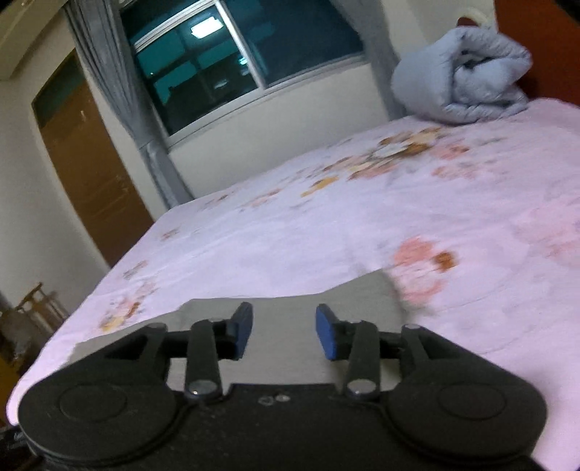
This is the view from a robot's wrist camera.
- Are the camera and the spot at pixel (173,321) separated by more than 200 millimeters?
- Yes
- Are the camera and the spot at pixel (187,197) separated by more than 1000 millimeters?
- Yes
- Are the camera and the spot at pixel (233,105) separated by more than 700 millimeters?
- Yes
- Are the camera and the spot at pixel (128,86) separated by more than 3000 millimeters?
- No
- Are the camera and the spot at pixel (421,190) separated by more than 940 millimeters?
- No
- Are the camera and the spot at pixel (307,246) separated by more than 600 millimeters?
- No
- Depth of the spot at pixel (386,244) from the viewer? Reply in plain English.
- The depth of the spot at pixel (386,244) is 354 millimeters.
